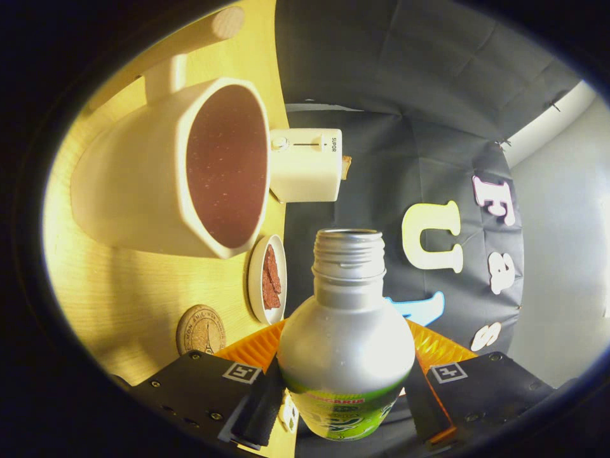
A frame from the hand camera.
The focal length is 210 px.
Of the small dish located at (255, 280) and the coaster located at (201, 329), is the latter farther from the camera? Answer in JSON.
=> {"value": false}
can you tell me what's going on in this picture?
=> a gripper is holding a silver metal bottle with a green label, with a big pale mug, a toaster and a small dish nearby and colourful letters on a black backdrop.
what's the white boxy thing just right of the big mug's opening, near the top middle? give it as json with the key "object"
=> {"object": "toaster"}
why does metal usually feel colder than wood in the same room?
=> metal conducts heat away from your skin faster than wood does.
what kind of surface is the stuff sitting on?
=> it's on a light wood-look tabletop.
